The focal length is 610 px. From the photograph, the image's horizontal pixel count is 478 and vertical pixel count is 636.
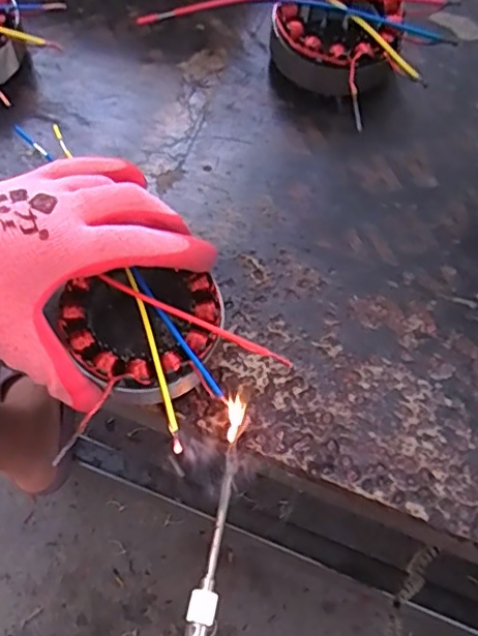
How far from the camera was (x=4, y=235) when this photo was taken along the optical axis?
0.272 m

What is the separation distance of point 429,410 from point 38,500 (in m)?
0.662

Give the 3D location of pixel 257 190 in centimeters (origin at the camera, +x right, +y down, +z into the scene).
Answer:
(1.1, -8.1, 40.4)

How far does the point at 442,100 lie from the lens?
44.7 centimetres

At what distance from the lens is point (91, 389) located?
308 millimetres

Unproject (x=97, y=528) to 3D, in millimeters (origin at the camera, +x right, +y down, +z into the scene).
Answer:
(-202, 301, 829)

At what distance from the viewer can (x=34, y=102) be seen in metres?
0.431

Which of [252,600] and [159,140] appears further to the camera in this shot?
[252,600]

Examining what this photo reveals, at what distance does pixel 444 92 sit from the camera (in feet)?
1.481

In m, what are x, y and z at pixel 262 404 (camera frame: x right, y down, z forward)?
(0.013, 0.049, 0.338)

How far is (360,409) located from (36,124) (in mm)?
281

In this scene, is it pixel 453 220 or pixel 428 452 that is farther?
pixel 453 220

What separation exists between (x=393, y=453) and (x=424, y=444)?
1.8cm

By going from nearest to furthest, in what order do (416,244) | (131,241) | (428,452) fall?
1. (131,241)
2. (428,452)
3. (416,244)

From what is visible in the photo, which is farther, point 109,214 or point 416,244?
point 416,244

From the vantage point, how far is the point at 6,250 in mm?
271

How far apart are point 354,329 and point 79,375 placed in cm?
16.3

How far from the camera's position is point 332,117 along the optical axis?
1.429 ft

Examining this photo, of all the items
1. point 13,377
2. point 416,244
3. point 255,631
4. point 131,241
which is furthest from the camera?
point 255,631

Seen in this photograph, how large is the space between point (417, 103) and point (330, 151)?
75 millimetres

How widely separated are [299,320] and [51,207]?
15.5cm

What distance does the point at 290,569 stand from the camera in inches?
31.54

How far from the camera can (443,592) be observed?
676 millimetres
